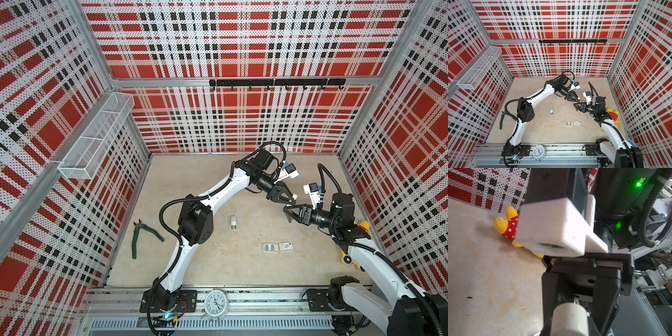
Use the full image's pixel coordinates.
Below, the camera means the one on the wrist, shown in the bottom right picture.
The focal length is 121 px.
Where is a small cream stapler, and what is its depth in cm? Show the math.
Pixel: (569, 322)
Opposite edges: (549, 333), (589, 333)
Apparent size = 589 - 549 = 40 px
Actual size: about 2.1 cm
Depth = focal length * actual size / apparent size = 121 * 2.1 / 40 = 6.4 cm
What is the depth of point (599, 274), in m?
0.11
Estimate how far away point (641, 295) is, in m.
0.74
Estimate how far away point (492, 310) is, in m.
0.27
